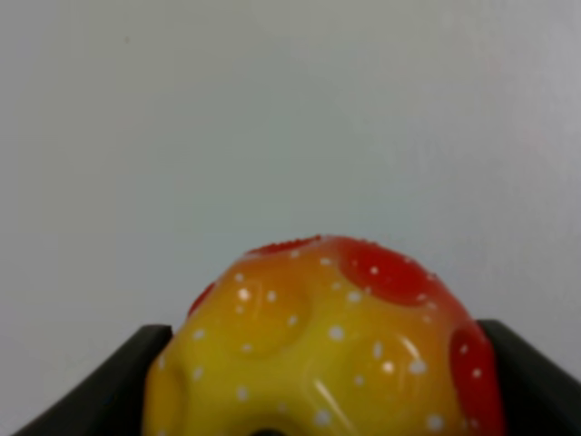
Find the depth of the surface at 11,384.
17.0 cm
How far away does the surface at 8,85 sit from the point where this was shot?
18.4 cm
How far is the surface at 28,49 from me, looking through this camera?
18.4 cm
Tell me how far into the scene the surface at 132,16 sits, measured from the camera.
17.8 cm
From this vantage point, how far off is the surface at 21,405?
16.9 cm
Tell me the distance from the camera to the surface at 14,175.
17.9 cm
